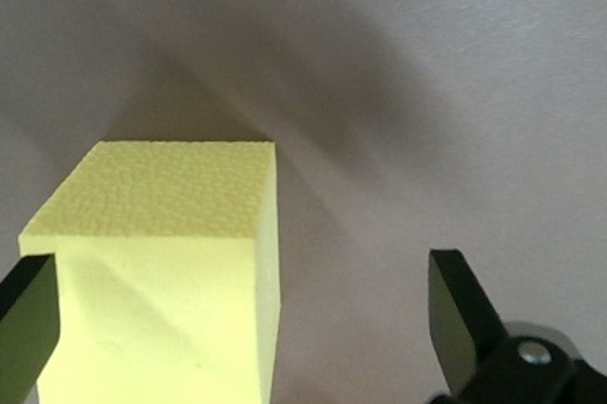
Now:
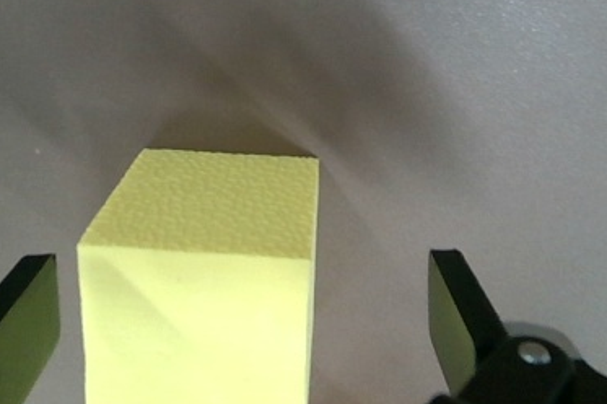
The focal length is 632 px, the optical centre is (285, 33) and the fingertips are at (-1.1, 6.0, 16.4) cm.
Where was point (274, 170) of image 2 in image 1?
[227, 155]
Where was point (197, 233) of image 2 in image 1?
[141, 218]
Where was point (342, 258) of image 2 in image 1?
[309, 249]
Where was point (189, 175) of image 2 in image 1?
[141, 163]
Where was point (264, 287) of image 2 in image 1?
[207, 268]
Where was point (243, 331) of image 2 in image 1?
[188, 316]
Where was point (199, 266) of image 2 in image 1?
[140, 250]
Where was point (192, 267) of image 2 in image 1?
[133, 252]
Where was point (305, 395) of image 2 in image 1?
[263, 384]
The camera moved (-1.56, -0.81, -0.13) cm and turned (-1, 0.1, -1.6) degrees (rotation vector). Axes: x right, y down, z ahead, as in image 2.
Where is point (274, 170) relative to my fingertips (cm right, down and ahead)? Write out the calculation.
In image 1: (227, 155)
Lens distortion: small
Without the rotation = (227, 155) rotated by (1, -0.1, 1.6) degrees = (223, 142)
Disparity in x = 223 - 274 = -51 px
Pixels from centre = 223 - 285 = -62 px
Depth = (focal length · move right - pixels from centre · move ahead) / disparity = (632 · (-1.56) - (-62) · (-0.13)) / (-51) = (-985.92 - 8.06) / (-51) = -993.98 / (-51) = 19.5 cm
Right of the camera = (x - centre x) · depth / focal length = (274 - 285) · 19.5 / 632 = -0.3 cm
Down from the camera = (y - centre y) · depth / focal length = (170 - 33) · 19.5 / 632 = 4.2 cm
Offset = (right, down, depth) - fingertips = (-0.3, 4.2, 19.5) - (-1.1, 6.0, 16.4) = (0.8, -1.8, 3.1) cm
Would closing now pinch that exact spot? no
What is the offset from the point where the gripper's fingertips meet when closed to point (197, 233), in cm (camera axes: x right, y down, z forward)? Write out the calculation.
In image 1: (141, 218)
Lens distortion: small
Without the rotation = (141, 218) rotated by (1, -0.1, 1.6) degrees = (136, 202)
Disparity in x = 136 - 197 = -61 px
Pixels from centre = 136 - 285 = -149 px
Depth = (focal length · move right - pixels from centre · move ahead) / disparity = (632 · (-1.56) - (-149) · (-0.13)) / (-61) = (-985.92 - 19.37) / (-61) = -1005.29 / (-61) = 16.5 cm
Right of the camera = (x - centre x) · depth / focal length = (197 - 285) · 16.5 / 632 = -2.3 cm
Down from the camera = (y - centre y) · depth / focal length = (233 - 33) · 16.5 / 632 = 5.2 cm
Offset = (right, down, depth) - fingertips = (-2.3, 5.2, 16.5) - (-1.1, 6.0, 16.4) = (-1.2, -0.8, 0.1) cm
Would closing now pinch that exact spot? yes
